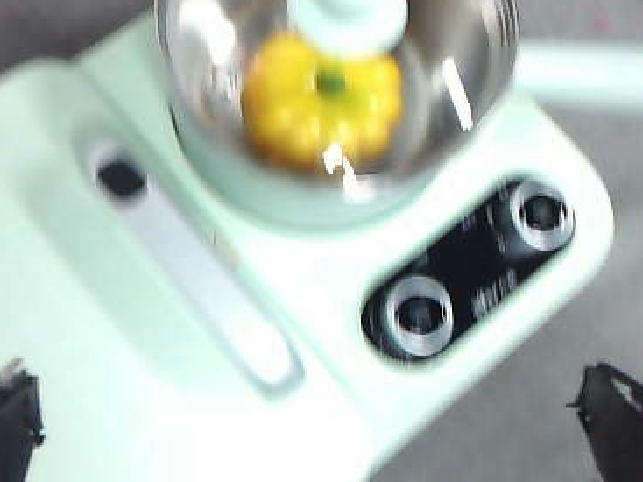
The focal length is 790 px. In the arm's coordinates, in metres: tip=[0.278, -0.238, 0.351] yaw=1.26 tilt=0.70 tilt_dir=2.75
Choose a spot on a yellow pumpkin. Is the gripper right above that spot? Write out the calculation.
Yellow pumpkin: at (321, 102)
Where the gripper would land: (280, 454)
Offset right in the picture ≈ 0.015 m
Offset up in the picture ≈ 0.142 m
Picture right, in the arm's axes = (cos(yaw), sin(yaw)) = (cos(1.26), sin(1.26)) = (0.306, 0.952)
Picture up, in the arm's axes = (-sin(yaw), cos(yaw)) = (-0.952, 0.306)
Move = offset right · picture right + offset up · picture up = 0.015 · (0.306, 0.952) + 0.142 · (-0.952, 0.306) = (-0.131, 0.058) m
Target = tip + move = (0.278, -0.238) + (-0.131, 0.058) = (0.147, -0.180) m
Length of the move = √((-0.131)² + 0.058²) = 0.143 m
Lined up (within 0.02 m)? 0.143 ≥ 0.02, so no
